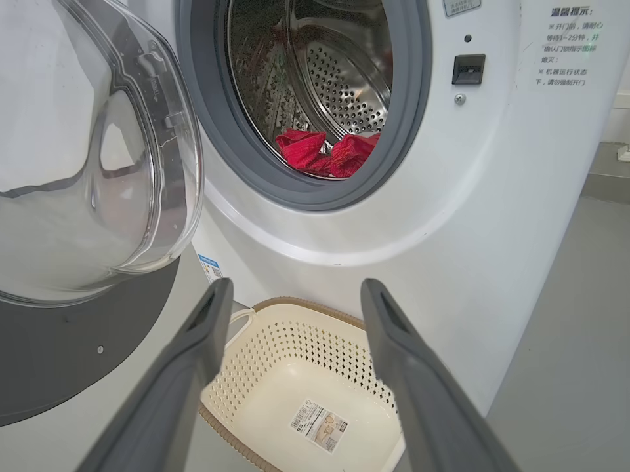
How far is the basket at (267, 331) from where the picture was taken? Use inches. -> 21.1 inches
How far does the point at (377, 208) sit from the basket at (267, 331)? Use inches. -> 11.6 inches
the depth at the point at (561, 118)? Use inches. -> 9.2 inches
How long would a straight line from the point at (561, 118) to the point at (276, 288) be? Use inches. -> 17.2 inches
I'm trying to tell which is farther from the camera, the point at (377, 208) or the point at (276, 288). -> The point at (276, 288)
